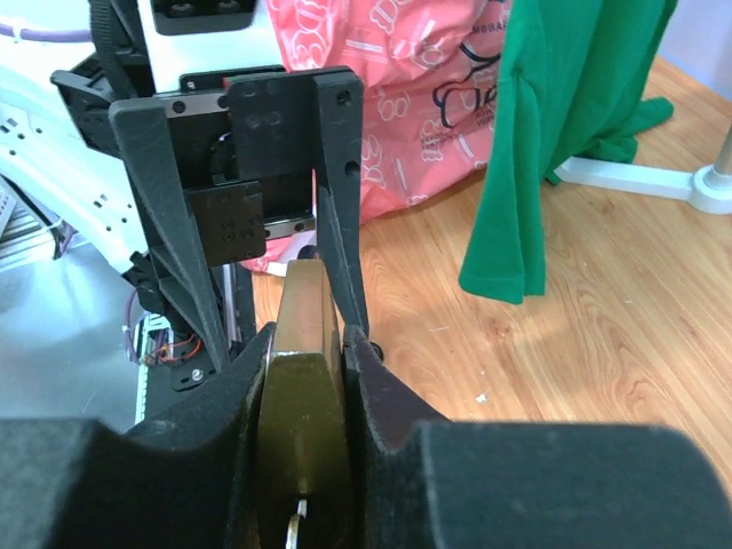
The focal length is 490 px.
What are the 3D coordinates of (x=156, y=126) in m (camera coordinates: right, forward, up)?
(-0.086, 0.195, 0.060)

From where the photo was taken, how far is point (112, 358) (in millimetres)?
620

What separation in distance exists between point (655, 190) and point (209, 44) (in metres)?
0.58

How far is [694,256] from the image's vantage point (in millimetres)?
552

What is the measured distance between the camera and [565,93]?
459 millimetres

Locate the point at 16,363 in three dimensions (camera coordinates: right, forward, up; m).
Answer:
(-0.484, 0.650, -0.123)

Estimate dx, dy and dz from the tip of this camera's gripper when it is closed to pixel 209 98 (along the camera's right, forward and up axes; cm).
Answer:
(-5.4, 6.5, 9.7)

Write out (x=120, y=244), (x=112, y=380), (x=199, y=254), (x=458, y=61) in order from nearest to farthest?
(x=199, y=254) → (x=120, y=244) → (x=458, y=61) → (x=112, y=380)

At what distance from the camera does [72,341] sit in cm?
65.4

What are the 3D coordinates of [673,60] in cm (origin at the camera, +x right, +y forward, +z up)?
(46.8, 77.5, 32.8)

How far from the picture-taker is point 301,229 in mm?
279

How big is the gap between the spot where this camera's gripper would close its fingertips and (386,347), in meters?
0.41

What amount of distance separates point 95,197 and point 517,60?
0.41 metres

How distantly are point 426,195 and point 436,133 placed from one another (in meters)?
0.08

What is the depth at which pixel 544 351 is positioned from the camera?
20.28 inches

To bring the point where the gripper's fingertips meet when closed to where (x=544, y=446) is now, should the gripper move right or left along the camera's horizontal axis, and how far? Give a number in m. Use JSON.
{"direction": "right", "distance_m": 0.027}

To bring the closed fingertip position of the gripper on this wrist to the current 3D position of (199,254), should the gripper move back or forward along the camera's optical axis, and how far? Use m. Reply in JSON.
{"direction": "forward", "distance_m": 0.063}

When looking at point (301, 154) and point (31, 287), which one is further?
point (31, 287)

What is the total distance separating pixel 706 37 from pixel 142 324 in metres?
0.87

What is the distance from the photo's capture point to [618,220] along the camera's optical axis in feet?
1.99

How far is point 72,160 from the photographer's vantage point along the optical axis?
0.47 m

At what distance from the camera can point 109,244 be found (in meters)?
0.49

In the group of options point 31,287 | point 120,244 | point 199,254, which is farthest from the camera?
point 31,287

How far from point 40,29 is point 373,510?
43.4 centimetres

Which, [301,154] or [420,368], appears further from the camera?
[420,368]

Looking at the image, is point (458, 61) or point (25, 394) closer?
point (458, 61)

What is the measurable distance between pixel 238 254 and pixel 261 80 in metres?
0.09
